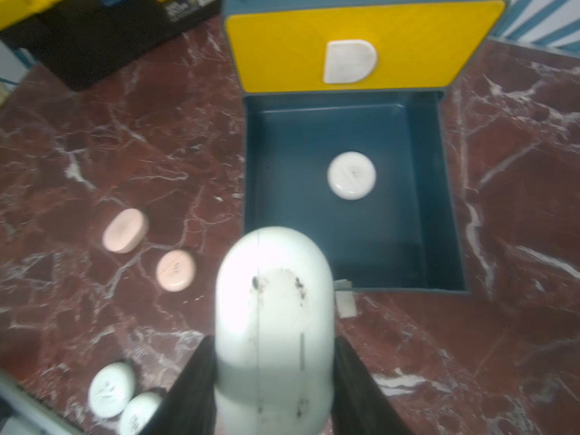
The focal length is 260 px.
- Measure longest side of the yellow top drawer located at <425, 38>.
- ~184 millimeters
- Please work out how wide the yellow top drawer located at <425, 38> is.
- ~65 millimeters
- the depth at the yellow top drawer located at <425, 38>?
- ~188 millimeters
